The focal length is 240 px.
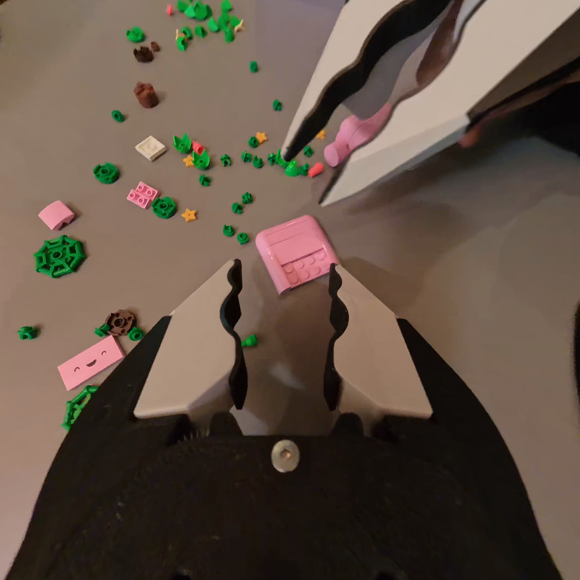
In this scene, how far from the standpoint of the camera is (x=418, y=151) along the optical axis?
101 millimetres

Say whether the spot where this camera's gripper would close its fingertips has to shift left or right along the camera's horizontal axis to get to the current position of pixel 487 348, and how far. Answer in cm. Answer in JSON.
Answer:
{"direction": "right", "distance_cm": 13.0}

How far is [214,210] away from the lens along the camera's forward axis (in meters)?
0.181

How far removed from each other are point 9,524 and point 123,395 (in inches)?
5.39

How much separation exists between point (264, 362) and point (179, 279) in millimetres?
79

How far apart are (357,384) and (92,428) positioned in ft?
0.221

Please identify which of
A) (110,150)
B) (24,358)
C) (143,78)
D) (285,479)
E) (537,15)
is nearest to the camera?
(285,479)

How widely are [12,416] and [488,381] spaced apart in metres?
0.278

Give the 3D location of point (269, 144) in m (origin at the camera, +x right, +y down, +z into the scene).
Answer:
(-0.017, -0.122, 0.204)

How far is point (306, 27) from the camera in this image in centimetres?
25.5

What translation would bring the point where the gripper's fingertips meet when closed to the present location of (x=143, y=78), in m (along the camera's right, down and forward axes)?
(-0.132, -0.176, 0.066)

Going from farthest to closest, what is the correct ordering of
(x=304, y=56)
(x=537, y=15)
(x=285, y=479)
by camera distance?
(x=304, y=56), (x=537, y=15), (x=285, y=479)

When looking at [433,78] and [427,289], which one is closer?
[433,78]

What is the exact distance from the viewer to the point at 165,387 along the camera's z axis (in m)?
0.068

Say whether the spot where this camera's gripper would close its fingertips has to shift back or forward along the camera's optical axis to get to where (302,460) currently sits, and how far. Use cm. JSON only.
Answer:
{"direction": "back", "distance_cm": 10.3}

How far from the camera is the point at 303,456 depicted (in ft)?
0.166

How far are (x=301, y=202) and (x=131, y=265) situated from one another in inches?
5.08

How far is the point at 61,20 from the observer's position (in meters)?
0.237

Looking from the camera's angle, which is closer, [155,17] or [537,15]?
[537,15]

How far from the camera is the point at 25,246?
0.163 meters

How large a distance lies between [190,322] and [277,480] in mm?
61

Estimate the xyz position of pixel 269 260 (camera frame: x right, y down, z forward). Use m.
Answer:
(-0.014, -0.020, 0.162)

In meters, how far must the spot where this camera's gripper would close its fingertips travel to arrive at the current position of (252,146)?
0.118

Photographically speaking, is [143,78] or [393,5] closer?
[393,5]

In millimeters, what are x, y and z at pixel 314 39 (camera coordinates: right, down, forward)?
(25, -258, 250)

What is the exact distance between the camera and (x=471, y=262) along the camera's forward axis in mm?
180

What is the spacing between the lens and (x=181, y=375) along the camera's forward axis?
0.232 ft
